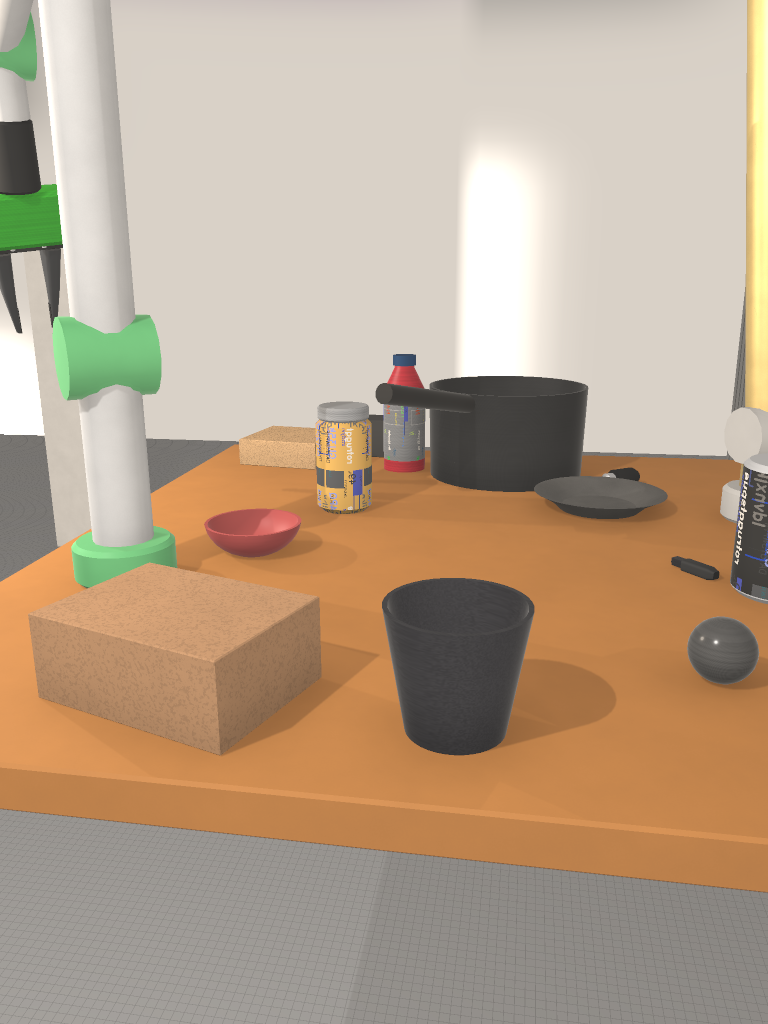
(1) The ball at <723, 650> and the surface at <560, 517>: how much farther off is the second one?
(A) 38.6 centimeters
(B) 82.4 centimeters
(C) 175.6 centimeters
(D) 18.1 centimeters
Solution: (A)
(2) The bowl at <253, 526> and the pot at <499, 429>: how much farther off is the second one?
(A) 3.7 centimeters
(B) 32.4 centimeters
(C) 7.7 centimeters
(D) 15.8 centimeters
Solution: (D)
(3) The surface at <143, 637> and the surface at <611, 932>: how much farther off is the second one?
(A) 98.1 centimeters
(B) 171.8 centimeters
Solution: (A)
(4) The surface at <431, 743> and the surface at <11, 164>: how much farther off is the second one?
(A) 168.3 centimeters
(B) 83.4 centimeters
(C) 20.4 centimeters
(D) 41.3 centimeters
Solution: (D)
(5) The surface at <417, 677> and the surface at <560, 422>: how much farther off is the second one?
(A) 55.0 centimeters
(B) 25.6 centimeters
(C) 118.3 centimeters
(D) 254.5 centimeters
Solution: (A)
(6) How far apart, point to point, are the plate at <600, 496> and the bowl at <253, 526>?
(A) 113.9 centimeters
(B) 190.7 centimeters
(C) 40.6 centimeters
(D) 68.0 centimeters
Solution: (C)
